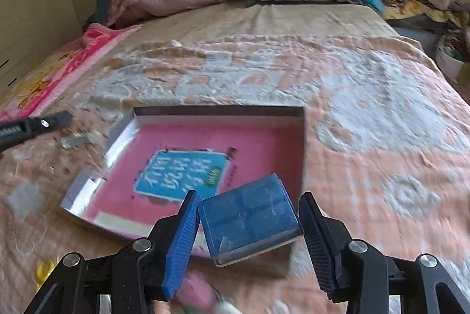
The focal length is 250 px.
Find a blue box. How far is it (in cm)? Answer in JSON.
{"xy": [250, 220], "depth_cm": 10.5}
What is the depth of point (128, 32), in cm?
106.7
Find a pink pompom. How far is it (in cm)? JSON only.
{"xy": [194, 293], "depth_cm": 18.4}
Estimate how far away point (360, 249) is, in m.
0.068
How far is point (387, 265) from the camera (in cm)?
5.9
